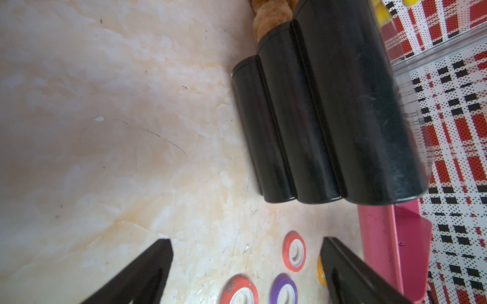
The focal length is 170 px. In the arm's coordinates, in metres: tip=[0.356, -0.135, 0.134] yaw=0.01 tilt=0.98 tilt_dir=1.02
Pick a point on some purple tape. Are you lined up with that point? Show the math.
Purple tape: at (283, 282)
Going straight down, the gripper lands at: (176, 228)
Offset right in the picture ≈ 0.165 m
Offset up in the picture ≈ -0.081 m
Picture right, in the arm's axes = (cos(yaw), sin(yaw)) = (cos(0.01), sin(0.01)) = (1.000, 0.010)
Picture up, in the arm's axes = (-sin(yaw), cos(yaw)) = (-0.010, 1.000)
Move = offset right * picture right + offset up * picture up = 0.165 * (1.000, 0.010) + (-0.081) * (-0.010, 1.000) = (0.166, -0.079) m
Goal = tip + move = (0.356, -0.135) + (0.166, -0.079) = (0.522, -0.214) m
Distance to move = sqrt(0.166^2 + (-0.079)^2) = 0.184 m
Lined up (within 0.02 m)? 0.184 >= 0.02, so no
